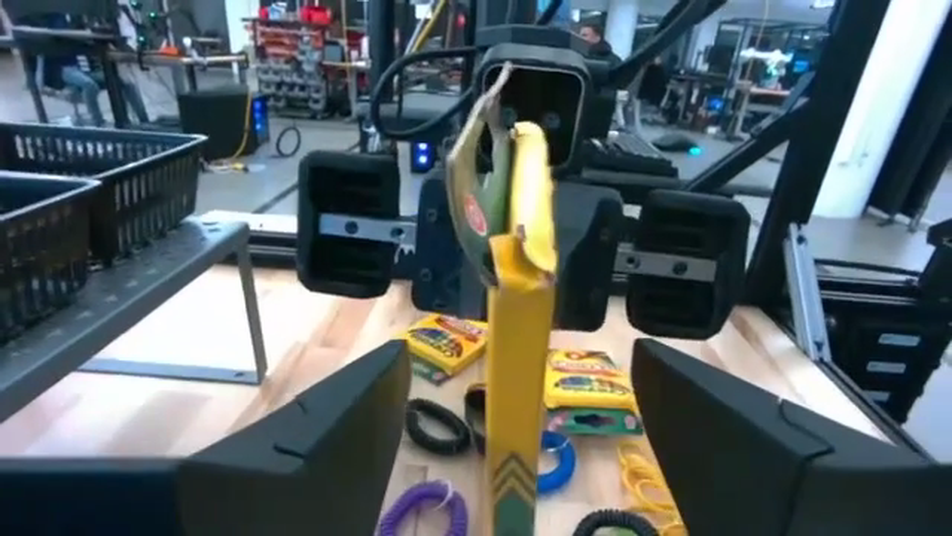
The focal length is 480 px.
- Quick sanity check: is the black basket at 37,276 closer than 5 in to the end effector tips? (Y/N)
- N
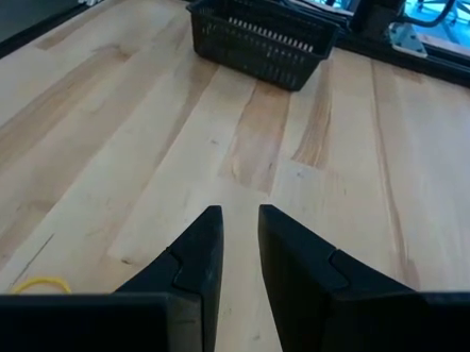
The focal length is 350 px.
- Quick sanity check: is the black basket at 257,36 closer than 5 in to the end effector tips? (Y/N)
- N
